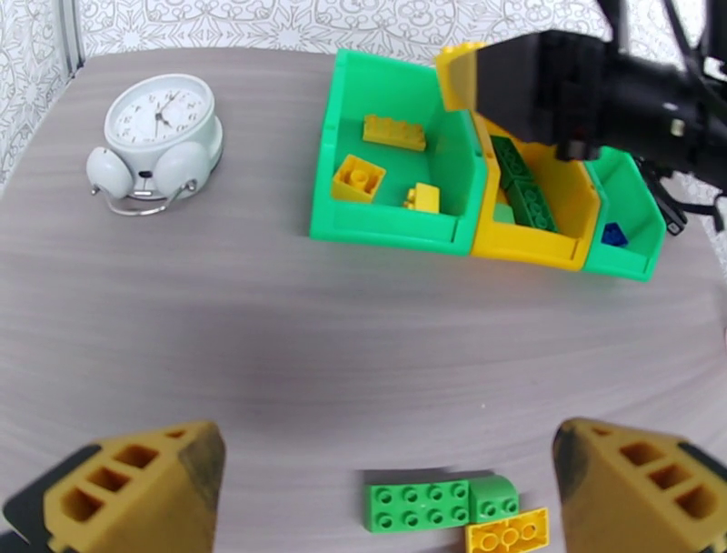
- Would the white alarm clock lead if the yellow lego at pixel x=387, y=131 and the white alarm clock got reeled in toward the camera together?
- Yes
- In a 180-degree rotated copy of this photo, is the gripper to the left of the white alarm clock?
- Yes
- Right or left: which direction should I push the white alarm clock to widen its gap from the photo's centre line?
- Left
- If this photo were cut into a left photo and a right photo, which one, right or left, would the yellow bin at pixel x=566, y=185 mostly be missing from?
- Left
